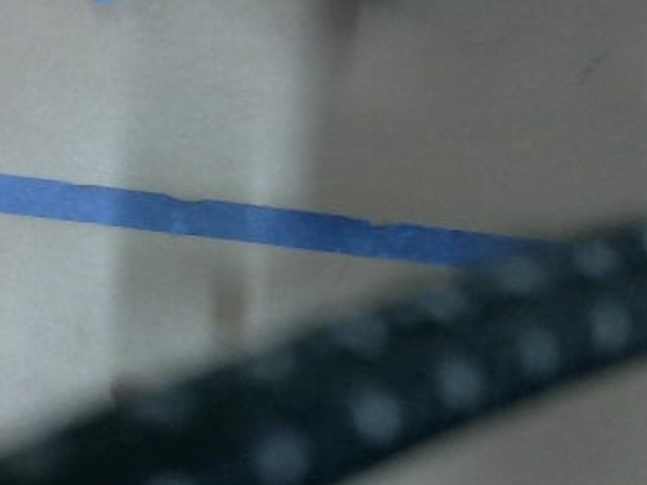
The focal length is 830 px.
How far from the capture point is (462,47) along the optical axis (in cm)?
20.7

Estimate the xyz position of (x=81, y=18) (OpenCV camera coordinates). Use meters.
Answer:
(-0.059, -0.055, 0.203)

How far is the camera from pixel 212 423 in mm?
190

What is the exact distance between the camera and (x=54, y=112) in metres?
0.207

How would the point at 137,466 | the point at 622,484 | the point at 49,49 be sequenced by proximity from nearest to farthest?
the point at 137,466 → the point at 49,49 → the point at 622,484

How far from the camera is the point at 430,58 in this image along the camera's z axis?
20.7cm

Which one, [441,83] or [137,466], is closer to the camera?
[137,466]

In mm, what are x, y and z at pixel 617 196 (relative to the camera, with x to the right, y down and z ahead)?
(76, -12, 215)

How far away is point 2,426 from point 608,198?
16.9 centimetres

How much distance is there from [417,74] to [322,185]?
3.7cm

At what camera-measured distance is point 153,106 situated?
20.7 centimetres

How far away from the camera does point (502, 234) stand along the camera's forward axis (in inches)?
8.50

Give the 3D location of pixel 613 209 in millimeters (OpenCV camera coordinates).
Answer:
(75, -9, 216)

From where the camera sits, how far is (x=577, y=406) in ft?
0.738

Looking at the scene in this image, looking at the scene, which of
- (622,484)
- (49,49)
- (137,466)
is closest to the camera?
(137,466)

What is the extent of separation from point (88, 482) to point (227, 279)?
64 mm

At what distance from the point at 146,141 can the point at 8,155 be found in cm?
3.4

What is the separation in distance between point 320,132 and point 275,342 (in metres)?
0.055

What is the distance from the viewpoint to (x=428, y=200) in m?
0.214

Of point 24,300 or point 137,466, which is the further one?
point 24,300

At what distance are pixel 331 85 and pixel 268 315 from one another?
61mm

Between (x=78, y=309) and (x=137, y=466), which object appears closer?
(x=137, y=466)

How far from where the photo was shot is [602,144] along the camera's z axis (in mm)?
212
